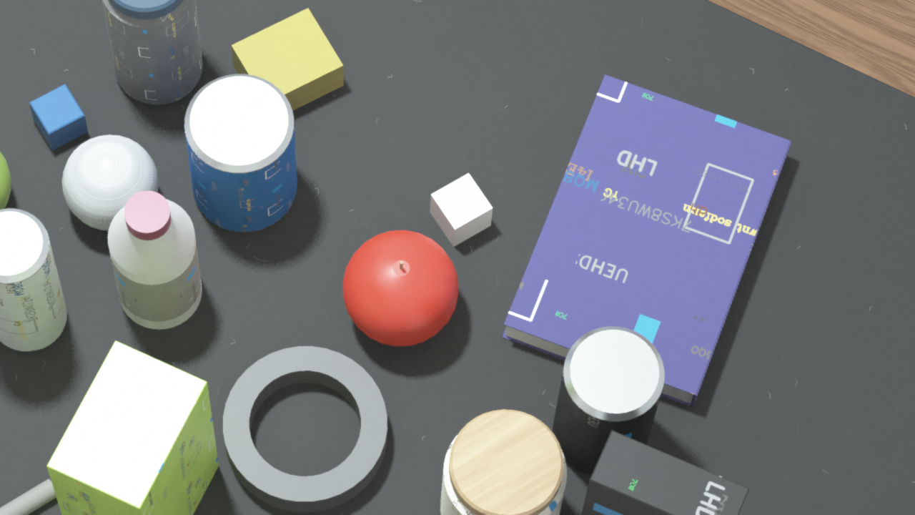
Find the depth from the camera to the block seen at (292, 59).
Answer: 2.06 metres
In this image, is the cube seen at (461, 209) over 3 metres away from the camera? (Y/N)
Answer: N
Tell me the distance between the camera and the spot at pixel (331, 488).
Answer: 1.94 metres
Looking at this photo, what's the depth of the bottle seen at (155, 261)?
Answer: 1.91 metres
